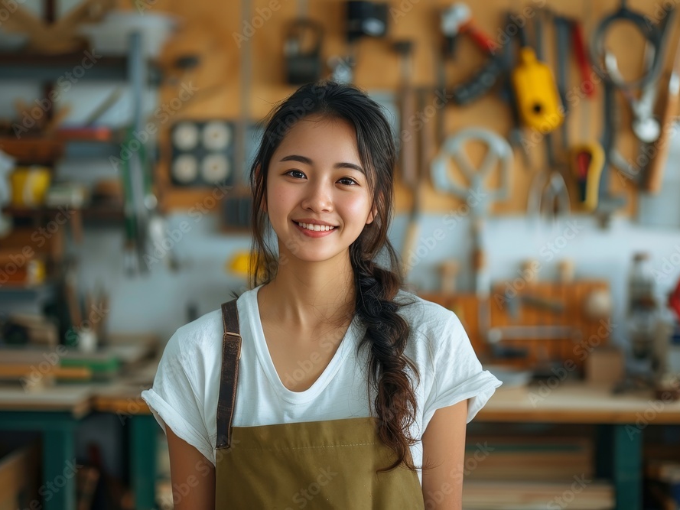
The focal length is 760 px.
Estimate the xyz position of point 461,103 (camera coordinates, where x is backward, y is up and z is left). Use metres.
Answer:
(-3.04, 0.61, -0.49)

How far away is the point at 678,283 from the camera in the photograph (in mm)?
2885

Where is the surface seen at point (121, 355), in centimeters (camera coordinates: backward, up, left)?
(-290, -38, 83)

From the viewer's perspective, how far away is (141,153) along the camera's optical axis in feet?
9.73

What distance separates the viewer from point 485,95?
10.1 feet

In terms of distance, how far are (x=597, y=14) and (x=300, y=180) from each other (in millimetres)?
2174

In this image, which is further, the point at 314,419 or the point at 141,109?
the point at 141,109

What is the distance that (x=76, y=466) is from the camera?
9.38ft

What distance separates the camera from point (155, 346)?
10.5ft

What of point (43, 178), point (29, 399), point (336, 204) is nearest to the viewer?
point (336, 204)

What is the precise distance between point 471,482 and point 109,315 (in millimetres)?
1621

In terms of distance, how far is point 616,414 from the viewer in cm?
244

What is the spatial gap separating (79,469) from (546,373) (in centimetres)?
187

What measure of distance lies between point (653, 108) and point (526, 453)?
1.46 m

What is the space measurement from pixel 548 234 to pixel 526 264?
0.15 metres

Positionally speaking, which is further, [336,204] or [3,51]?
[3,51]

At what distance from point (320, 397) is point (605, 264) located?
2075mm

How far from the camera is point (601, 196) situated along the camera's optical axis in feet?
9.87

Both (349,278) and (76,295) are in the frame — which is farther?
(76,295)

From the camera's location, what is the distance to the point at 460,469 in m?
1.41

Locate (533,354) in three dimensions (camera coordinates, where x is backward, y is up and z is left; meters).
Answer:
(-3.03, -0.40, -0.78)

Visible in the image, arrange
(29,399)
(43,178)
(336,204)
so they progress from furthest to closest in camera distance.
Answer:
1. (43,178)
2. (29,399)
3. (336,204)

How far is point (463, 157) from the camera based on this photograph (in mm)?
3086
